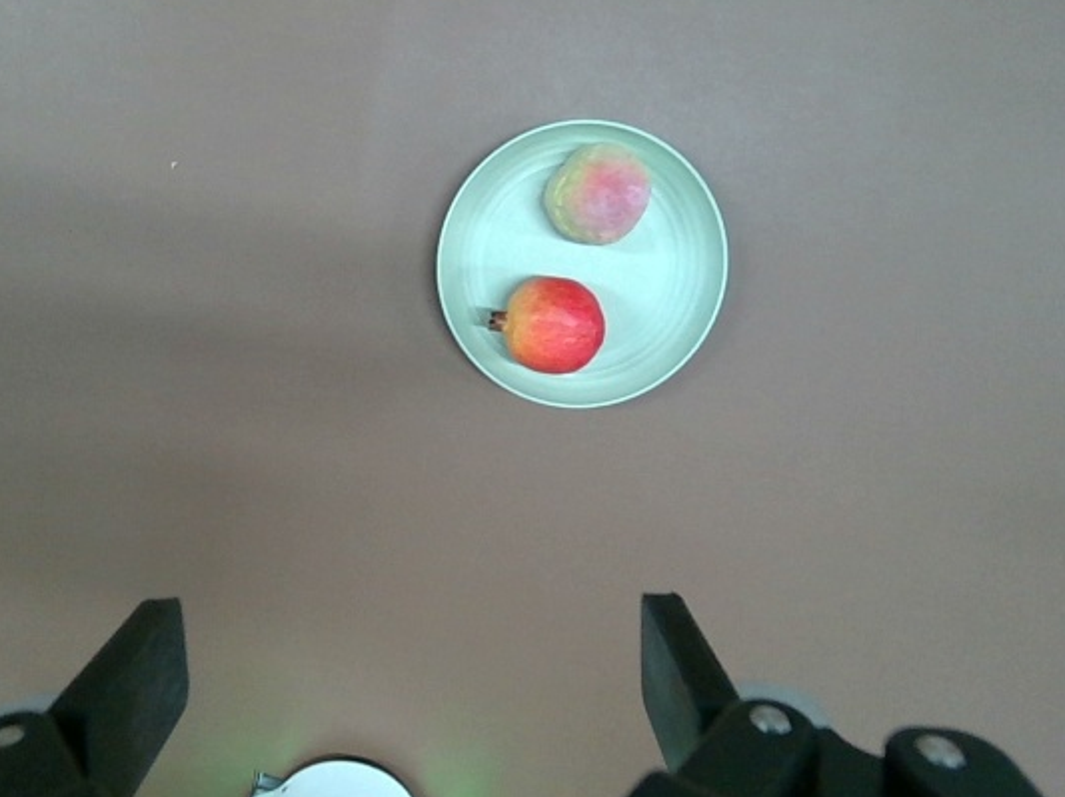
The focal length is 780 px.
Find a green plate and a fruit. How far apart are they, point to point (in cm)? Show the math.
Green plate: at (656, 280), depth ≈ 62.2 cm
Fruit: at (550, 324), depth ≈ 56.9 cm
Offset in the image plane ≈ 9.8 cm
Depth offset = 62.2 − 56.9 = 5.3 cm
Distance = √(offset in the image plane² + depth offset²) = √(9.8² + 5.3²) = 11.1 cm
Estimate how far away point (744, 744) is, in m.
0.10
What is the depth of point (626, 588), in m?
0.68
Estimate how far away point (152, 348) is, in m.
0.65
